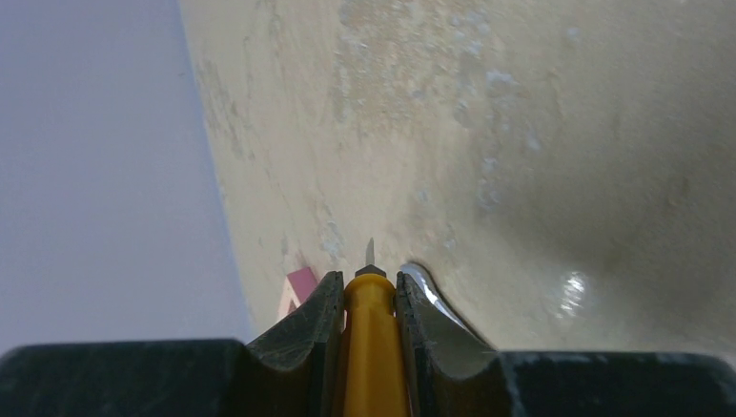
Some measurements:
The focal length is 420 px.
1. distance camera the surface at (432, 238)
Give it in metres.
Roughly 0.180 metres from the viewpoint.
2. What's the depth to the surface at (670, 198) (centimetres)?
I'd say 9.3 centimetres.
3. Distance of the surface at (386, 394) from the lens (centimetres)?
It's roughly 10.3 centimetres from the lens.
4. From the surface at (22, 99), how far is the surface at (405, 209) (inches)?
18.9 inches or so.
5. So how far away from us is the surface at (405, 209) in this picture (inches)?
7.5 inches from the camera.
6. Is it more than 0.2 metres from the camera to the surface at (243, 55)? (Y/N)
Y
